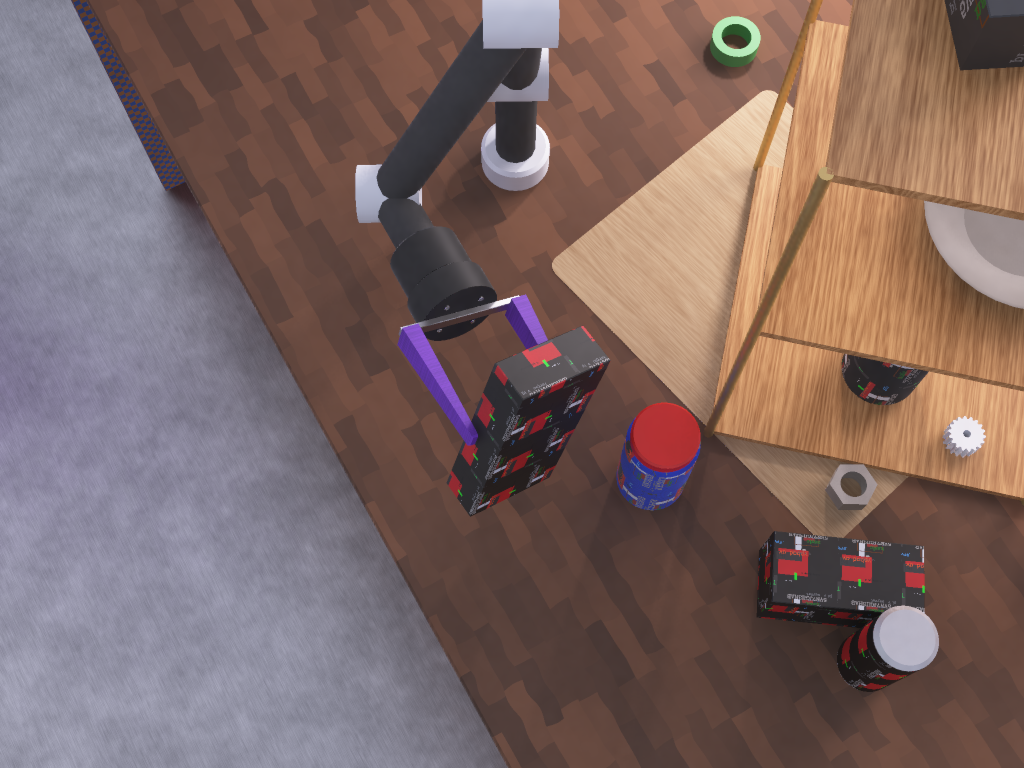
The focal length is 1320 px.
**Question:** distance camera the spot at (138,489)
Don't use digits.
**Answer:** one hundred ninety-one centimetres

**Question:** Is the camera more than 50 centimetres away from the jar @ (658,456)?
**Answer:** yes

**Question:** How far into the scene is the box @ (836,579), counting from the camera? Don't use digits.
**Answer:** one hundred fourteen centimetres

